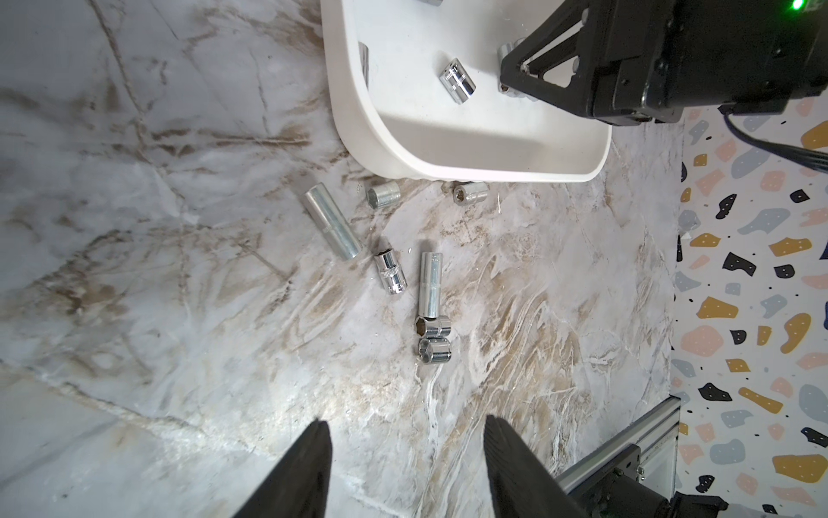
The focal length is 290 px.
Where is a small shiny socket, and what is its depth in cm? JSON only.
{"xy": [392, 276], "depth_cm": 20.4}
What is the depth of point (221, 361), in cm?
16.6
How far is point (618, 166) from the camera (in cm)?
39.7
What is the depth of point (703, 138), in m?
0.53
